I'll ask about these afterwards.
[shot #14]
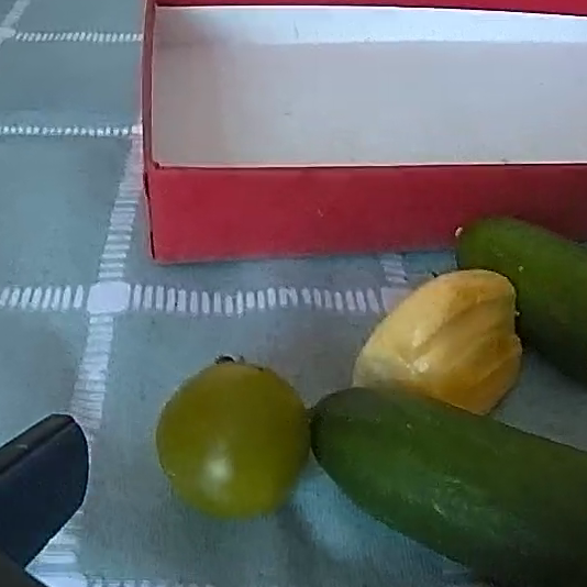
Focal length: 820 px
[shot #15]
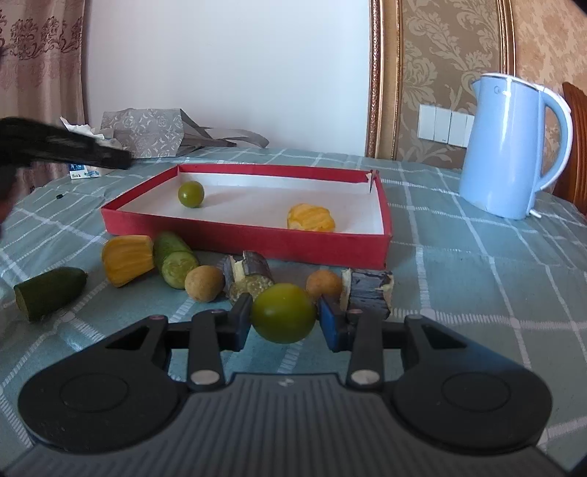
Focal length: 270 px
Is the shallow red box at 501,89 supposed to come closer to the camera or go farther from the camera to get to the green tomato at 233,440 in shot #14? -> Closer.
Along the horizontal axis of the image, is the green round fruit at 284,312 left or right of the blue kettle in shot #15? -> Left.
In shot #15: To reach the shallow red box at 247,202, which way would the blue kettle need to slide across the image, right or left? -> Left.
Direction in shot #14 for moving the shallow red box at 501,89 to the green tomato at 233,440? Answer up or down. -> Down.
